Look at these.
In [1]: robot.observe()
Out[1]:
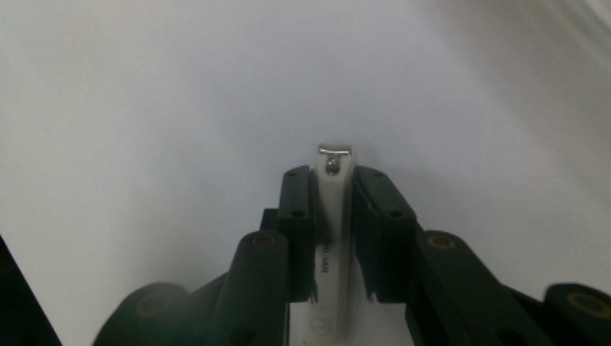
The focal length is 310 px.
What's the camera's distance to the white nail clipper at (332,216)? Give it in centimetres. 8.6 centimetres
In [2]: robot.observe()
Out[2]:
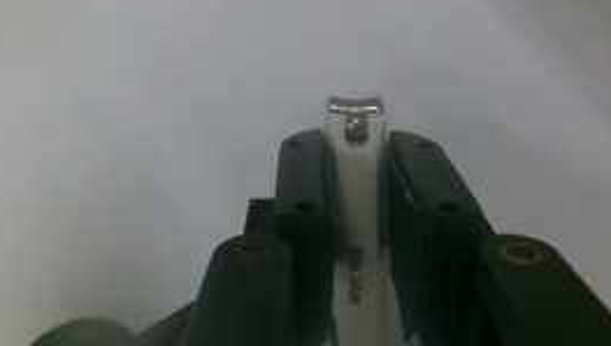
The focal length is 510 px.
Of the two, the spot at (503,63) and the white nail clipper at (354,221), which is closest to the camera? The white nail clipper at (354,221)
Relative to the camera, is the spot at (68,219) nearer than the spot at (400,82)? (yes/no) No
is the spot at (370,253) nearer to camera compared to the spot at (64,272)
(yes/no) Yes
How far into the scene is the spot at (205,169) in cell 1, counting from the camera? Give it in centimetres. 12.0 centimetres
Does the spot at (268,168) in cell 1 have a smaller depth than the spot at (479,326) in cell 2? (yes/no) No
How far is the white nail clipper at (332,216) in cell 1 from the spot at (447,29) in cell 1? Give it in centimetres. 7.3 centimetres
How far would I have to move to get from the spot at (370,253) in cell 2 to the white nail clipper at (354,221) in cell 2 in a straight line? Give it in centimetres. 0.6 centimetres
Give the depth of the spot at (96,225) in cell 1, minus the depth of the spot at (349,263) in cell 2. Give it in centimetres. 4.0 centimetres
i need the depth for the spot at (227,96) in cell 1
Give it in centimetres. 11.8 centimetres
